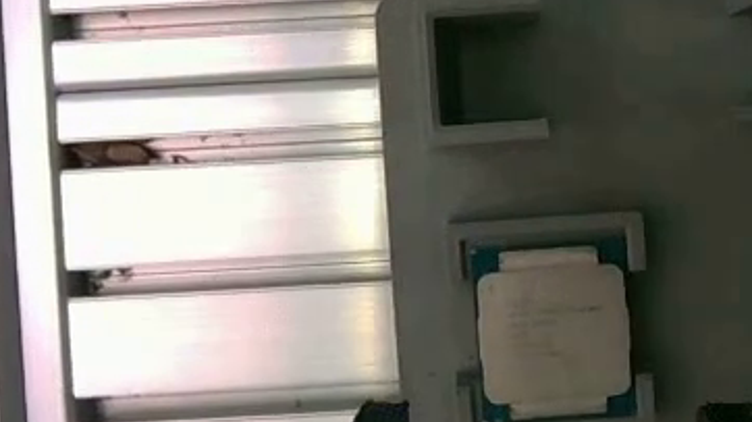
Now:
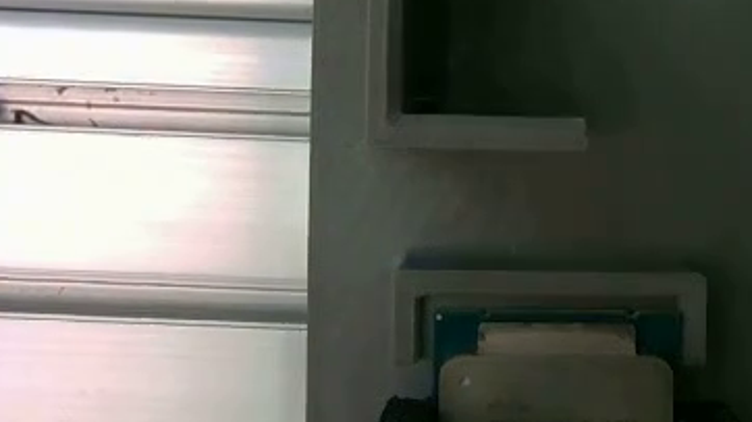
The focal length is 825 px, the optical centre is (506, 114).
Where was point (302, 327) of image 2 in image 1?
[381, 280]
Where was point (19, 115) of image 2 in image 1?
[176, 158]
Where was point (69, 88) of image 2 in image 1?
[209, 136]
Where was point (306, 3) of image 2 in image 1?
[363, 63]
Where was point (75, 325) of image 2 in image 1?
[226, 296]
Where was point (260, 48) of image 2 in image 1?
[335, 96]
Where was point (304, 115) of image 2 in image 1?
[368, 138]
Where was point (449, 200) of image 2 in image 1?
[472, 185]
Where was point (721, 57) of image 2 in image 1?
[643, 72]
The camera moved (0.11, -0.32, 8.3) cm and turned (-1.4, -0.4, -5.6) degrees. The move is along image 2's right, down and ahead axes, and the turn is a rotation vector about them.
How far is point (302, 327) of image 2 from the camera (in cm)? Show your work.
Match in image 1: (381, 280)
Lens distortion: small
Corrected for the turn = (381, 280) rotated by (1.4, 0.4, 5.6) degrees = (373, 246)
Parallax in y = 246 - 327 = -81 px
Pixels from centre = 246 - 114 = 132 px
Depth = (focal length * move down - pixels from centre * move ahead) / parallax = (825 * (-0.32) - 132 * 8.3) / (-81) = (-264 - 1095.6) / (-81) = -1359.6 / (-81) = 16.8 cm
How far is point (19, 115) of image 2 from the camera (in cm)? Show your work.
Match in image 1: (176, 158)
Lens distortion: small
Corrected for the turn = (176, 158) rotated by (1.4, 0.4, 5.6) degrees = (181, 106)
Parallax in x = 181 - 19 = 162 px
Pixels from centre = 181 - 506 = -325 px
Depth = (focal length * move right - pixels from centre * move ahead) / parallax = (825 * 0.11 - (-325) * 8.3) / 162 = (90.75 - (-2697.5)) / 162 = 2788.25 / 162 = 17.2 cm
